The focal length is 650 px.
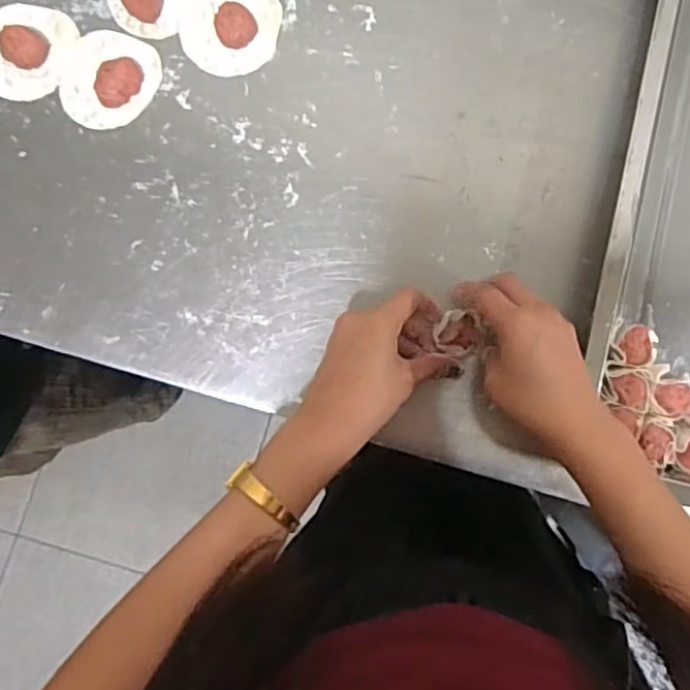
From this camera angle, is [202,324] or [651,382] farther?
[202,324]

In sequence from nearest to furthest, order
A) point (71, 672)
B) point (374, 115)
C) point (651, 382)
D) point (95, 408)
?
1. point (71, 672)
2. point (651, 382)
3. point (374, 115)
4. point (95, 408)

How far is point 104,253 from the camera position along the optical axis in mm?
525

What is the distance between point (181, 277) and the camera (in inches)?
20.56

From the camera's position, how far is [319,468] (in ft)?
1.371

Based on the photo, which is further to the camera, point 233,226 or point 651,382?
point 233,226

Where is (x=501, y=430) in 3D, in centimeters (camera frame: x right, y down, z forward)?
(12.0, 6.1, 49.5)

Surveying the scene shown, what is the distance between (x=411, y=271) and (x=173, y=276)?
0.188 m

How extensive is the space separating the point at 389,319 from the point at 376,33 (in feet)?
0.824

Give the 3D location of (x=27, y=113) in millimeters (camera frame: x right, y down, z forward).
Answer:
(-257, -192, 533)

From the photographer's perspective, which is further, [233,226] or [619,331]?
[233,226]

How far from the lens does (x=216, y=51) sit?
51.8cm

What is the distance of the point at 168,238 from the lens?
52.3cm

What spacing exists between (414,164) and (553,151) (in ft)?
0.371

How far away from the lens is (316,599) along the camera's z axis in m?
0.613

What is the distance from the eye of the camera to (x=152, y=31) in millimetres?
522

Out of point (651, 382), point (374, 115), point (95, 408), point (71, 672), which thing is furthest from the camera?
point (95, 408)

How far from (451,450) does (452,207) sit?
0.188 meters

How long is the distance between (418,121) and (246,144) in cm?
14.2

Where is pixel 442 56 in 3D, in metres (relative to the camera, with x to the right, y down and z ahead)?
(0.081, -0.239, 0.500)

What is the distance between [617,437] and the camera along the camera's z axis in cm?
37.8

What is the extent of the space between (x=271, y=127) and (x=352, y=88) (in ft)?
0.244

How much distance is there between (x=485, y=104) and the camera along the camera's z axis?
49.6 cm
